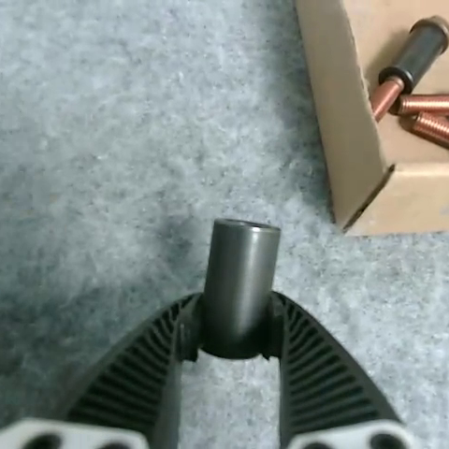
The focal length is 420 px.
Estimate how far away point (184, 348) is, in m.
0.109
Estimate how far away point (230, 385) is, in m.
0.142
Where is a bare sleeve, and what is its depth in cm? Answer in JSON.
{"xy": [239, 282], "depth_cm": 11.4}
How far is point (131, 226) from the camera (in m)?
0.159
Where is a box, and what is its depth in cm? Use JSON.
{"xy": [347, 123], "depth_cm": 15.9}
